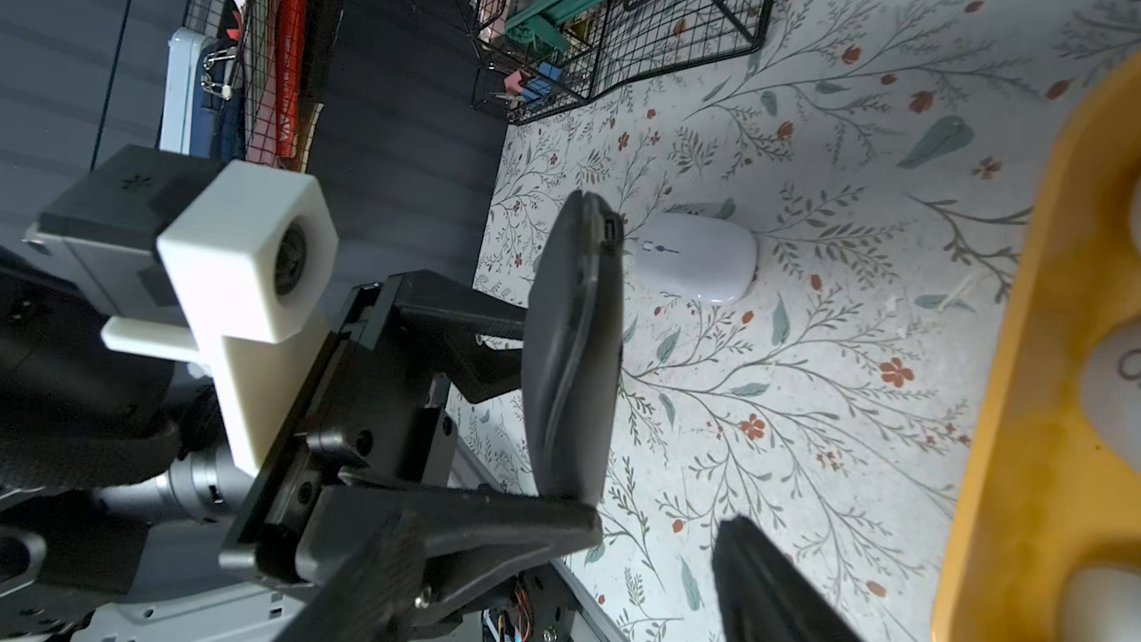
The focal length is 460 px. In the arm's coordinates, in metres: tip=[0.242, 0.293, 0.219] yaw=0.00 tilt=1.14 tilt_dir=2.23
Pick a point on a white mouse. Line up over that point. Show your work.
White mouse: pixel (697, 257)
Where the gripper would land: (937, 491)
Error right in the picture ≈ -0.104 m
Error up in the picture ≈ 0.137 m
Picture right, in the arm's axes = (cos(yaw), sin(yaw)) = (cos(0.00), sin(0.00)) = (1.000, 0.000)
Picture up, in the arm's axes = (-sin(yaw), cos(yaw)) = (0.000, 1.000)
Move = error right * picture right + error up * picture up = -0.104 * (1.000, 0.000) + 0.137 * (0.000, 1.000) = (-0.104, 0.137) m
Target = tip + move = (0.242, 0.293) + (-0.104, 0.137) = (0.138, 0.430) m
Length of the move = sqrt((-0.104)^2 + 0.137^2) = 0.172 m
Lined up before moving (within 0.02 m)? 0.172 >= 0.02, so no
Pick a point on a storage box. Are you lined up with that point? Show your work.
Storage box: pixel (1041, 372)
Where the gripper would land: (937, 491)
Error right in the picture ≈ 0.053 m
Error up in the picture ≈ 0.042 m
Picture right, in the arm's axes = (cos(yaw), sin(yaw)) = (cos(0.00), sin(0.00)) = (1.000, 0.000)
Picture up, in the arm's axes = (-sin(yaw), cos(yaw)) = (0.000, 1.000)
Move = error right * picture right + error up * picture up = 0.053 * (1.000, 0.000) + 0.042 * (0.000, 1.000) = (0.053, 0.042) m
Target = tip + move = (0.242, 0.293) + (0.053, 0.042) = (0.295, 0.335) m
Length of the move = sqrt(0.053^2 + 0.042^2) = 0.068 m
Lined up (within 0.02 m)? 0.068 >= 0.02, so no
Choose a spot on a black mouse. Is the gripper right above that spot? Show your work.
Black mouse: pixel (571, 344)
Where the gripper would land: (937, 491)
Error right in the picture ≈ -0.005 m
Error up in the picture ≈ 0.040 m
Picture right, in the arm's axes = (cos(yaw), sin(yaw)) = (cos(0.00), sin(0.00)) = (1.000, 0.000)
Picture up, in the arm's axes = (-sin(yaw), cos(yaw)) = (0.000, 1.000)
Move = error right * picture right + error up * picture up = -0.005 * (1.000, 0.000) + 0.040 * (0.000, 1.000) = (-0.005, 0.040) m
Target = tip + move = (0.242, 0.293) + (-0.005, 0.040) = (0.237, 0.333) m
Length of the move = sqrt((-0.005)^2 + 0.040^2) = 0.040 m
Lined up (within 0.02 m)? 0.040 >= 0.02, so no
